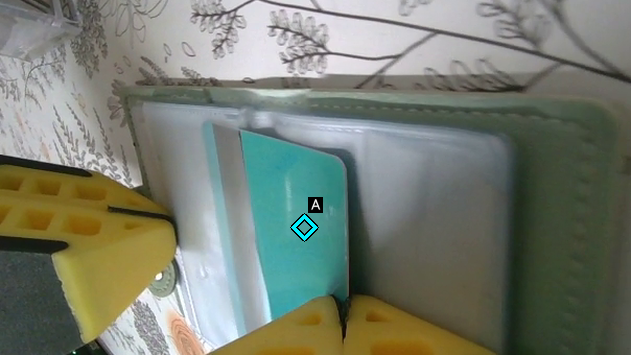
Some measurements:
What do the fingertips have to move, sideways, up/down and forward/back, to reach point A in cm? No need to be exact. Left by 1 cm, up by 2 cm and forward by 1 cm.
